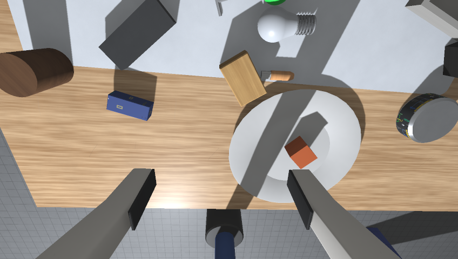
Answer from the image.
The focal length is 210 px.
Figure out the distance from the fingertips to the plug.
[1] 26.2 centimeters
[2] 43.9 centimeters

1

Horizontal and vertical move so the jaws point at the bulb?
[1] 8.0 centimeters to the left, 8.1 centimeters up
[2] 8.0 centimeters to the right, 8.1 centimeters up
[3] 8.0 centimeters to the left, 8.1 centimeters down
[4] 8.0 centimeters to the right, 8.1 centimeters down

2

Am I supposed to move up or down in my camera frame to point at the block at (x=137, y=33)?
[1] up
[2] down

1

